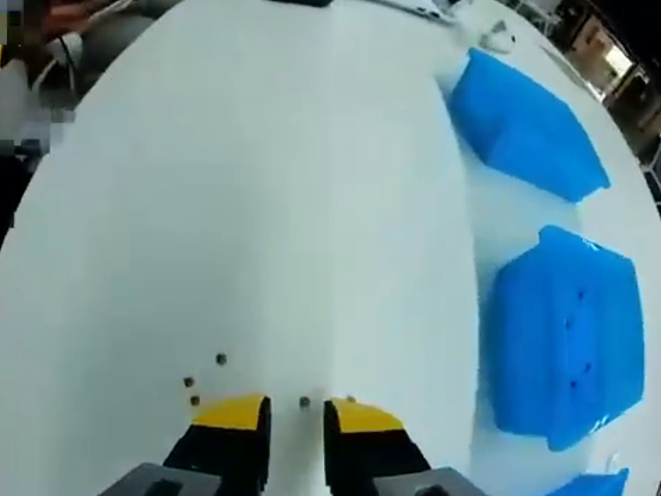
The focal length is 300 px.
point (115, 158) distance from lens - 153 mm
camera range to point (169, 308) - 128 mm
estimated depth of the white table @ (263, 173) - 169 mm
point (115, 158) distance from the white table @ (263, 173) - 105 mm
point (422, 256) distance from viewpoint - 169 mm
